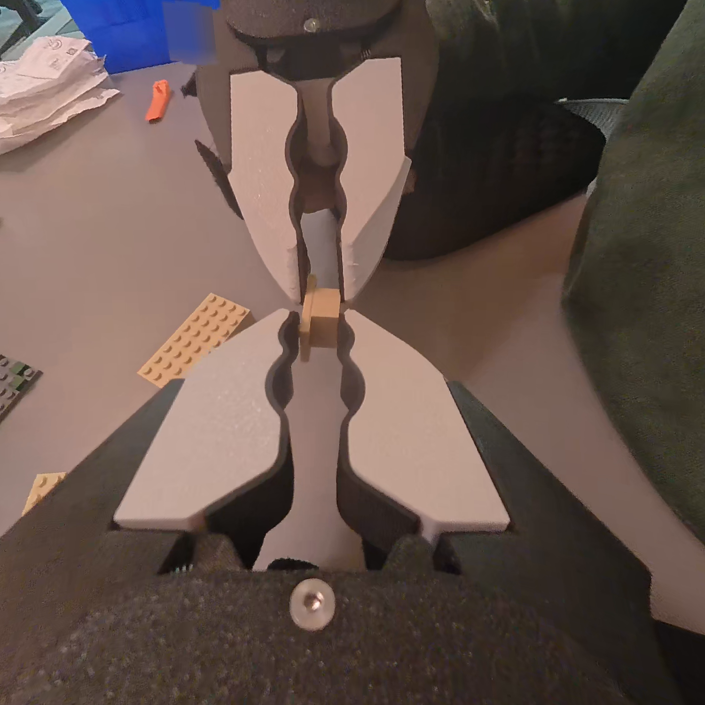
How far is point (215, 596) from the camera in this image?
0.049 m

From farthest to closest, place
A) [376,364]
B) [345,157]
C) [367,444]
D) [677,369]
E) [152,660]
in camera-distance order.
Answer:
[677,369] → [345,157] → [376,364] → [367,444] → [152,660]

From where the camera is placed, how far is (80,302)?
0.826ft

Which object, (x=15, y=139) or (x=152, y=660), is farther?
(x=15, y=139)

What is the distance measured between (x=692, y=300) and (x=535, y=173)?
0.422 ft

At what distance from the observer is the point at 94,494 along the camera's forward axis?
6.3 centimetres

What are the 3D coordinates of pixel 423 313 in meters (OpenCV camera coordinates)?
(0.040, -0.023, 0.222)

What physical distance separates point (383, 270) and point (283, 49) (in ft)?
0.419

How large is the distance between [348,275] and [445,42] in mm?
193

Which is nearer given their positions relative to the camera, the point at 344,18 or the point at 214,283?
the point at 344,18

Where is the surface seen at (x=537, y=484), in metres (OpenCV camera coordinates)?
(0.034, 0.024, 0.074)

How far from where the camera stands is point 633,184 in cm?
18.3

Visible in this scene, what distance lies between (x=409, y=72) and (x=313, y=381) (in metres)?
0.143

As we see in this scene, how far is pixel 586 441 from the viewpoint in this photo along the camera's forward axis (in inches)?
7.03

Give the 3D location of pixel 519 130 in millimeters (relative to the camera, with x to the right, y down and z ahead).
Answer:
(114, -155, 271)

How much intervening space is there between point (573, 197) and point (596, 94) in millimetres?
113

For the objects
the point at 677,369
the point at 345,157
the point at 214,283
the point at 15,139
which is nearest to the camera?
the point at 345,157

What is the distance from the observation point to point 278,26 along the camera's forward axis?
0.139m

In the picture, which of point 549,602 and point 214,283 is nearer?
point 549,602

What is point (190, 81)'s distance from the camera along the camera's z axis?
15.82 inches

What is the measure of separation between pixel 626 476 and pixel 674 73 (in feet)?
0.569

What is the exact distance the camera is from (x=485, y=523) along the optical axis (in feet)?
0.218

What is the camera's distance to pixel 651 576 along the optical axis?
14.9cm
